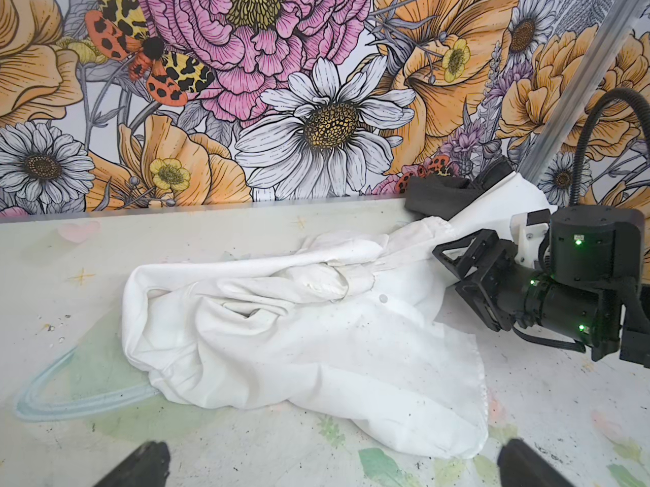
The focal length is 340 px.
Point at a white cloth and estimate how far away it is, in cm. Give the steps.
Pixel: (313, 327)
Edges: (148, 373), (471, 334)
Size in the image = √((471 - 148)² + (373 - 334)²) = 325 px
Physical size ≈ 41.6 cm
Depth = focal length · physical size / size in the image = 340 · 41.6 / 325 = 43.5 cm
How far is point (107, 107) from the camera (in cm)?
48.2
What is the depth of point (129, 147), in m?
0.525
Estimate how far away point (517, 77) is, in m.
0.700
